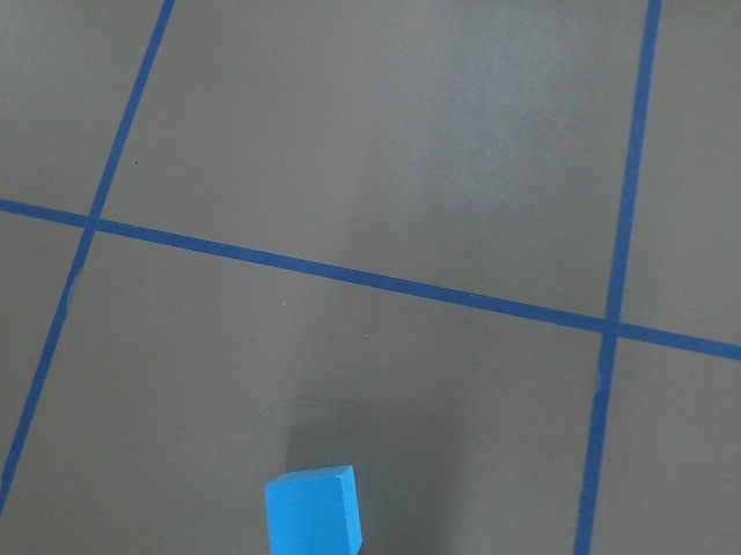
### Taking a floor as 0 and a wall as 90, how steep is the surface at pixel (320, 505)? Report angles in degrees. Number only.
3

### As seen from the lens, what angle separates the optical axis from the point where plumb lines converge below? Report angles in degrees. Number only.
13

